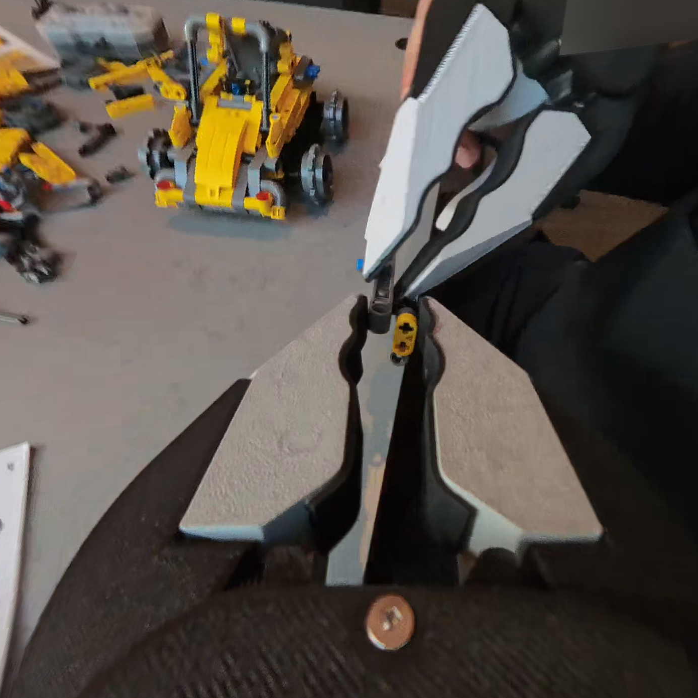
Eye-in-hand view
Q1. Which lies at a shorter distance from the camera: the point at <81, 386> or the point at <395, 133>? Use a full sentence.
A1. In this photo, of the point at <81, 386> and the point at <395, 133>, the one closer to the camera is the point at <395, 133>.

Q2. From this vantage point, how far off is the point at <461, 362>? Use cm. Round it. Use a full sentence.
A2. The camera sees the point at <461, 362> at a depth of 10cm.

Q3. Who is nearer to the camera, the point at <588, 84> or the point at <68, 375>? Use a full sentence.
A3. Of the point at <588, 84> and the point at <68, 375>, the camera is closer to the point at <588, 84>.

Q4. i need the depth for the point at <237, 32>
Use cm. Round it. Use a full sentence.
A4. Looking through the camera, the point at <237, 32> is about 26cm away.

Q5. Could you estimate how far the point at <409, 171> is from the camera? Use cm. Round it. Use a full sentence.
A5. From the viewpoint of this photo, the point at <409, 171> is 14cm away.

